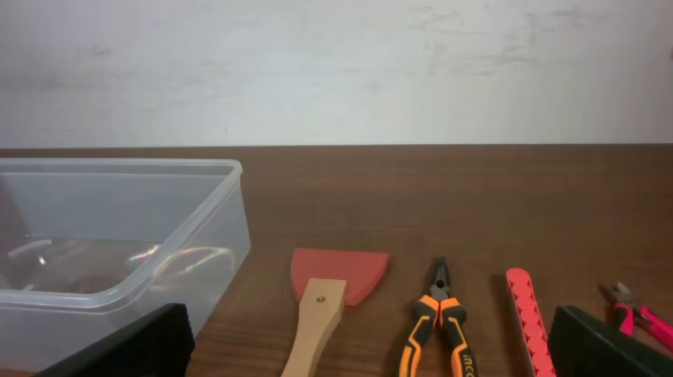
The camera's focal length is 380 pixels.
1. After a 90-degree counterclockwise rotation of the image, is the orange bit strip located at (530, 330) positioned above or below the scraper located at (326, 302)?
above
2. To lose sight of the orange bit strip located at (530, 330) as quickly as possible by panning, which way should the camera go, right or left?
left
